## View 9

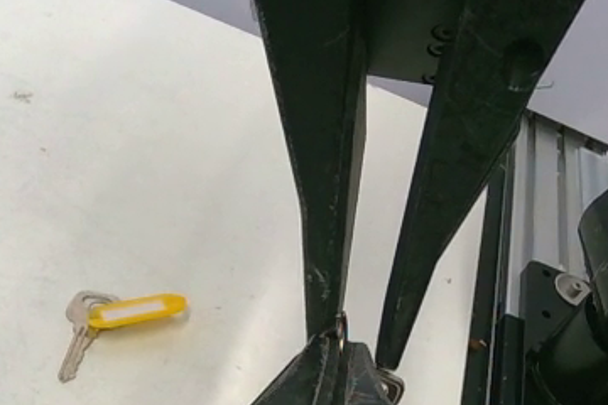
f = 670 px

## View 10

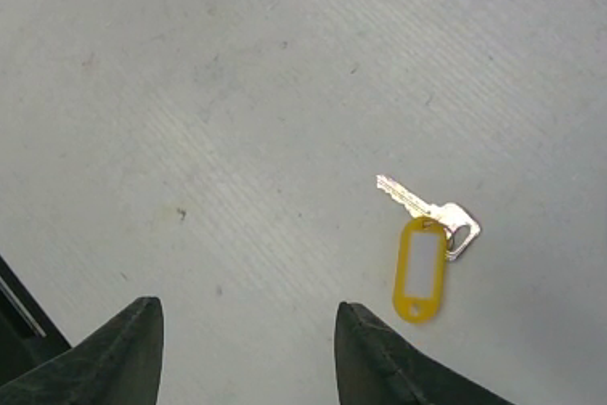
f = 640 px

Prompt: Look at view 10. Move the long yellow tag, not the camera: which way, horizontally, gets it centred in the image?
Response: left

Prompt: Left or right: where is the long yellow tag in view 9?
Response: left

